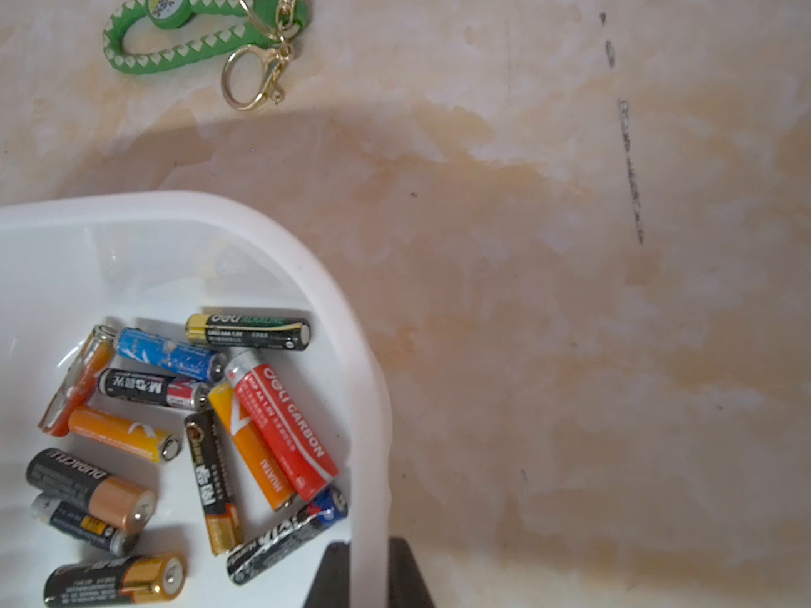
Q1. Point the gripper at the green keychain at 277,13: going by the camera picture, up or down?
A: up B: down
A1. A

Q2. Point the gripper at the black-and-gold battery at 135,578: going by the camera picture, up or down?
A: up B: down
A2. B

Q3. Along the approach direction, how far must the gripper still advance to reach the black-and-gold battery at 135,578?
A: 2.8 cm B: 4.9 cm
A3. A

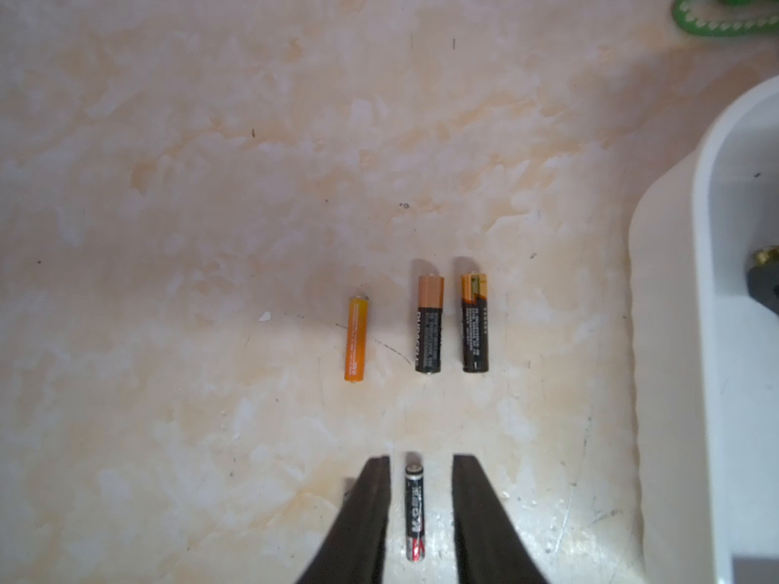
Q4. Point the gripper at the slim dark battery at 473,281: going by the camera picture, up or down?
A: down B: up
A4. B

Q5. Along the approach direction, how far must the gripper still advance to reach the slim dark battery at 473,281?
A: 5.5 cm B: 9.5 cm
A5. B

